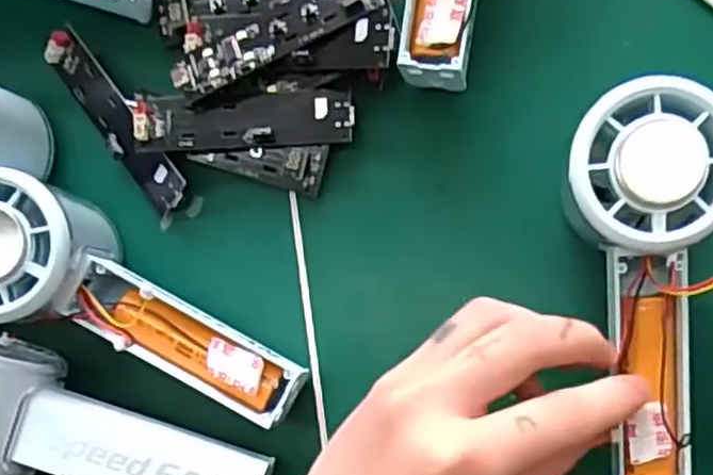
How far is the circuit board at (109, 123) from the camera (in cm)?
32.9
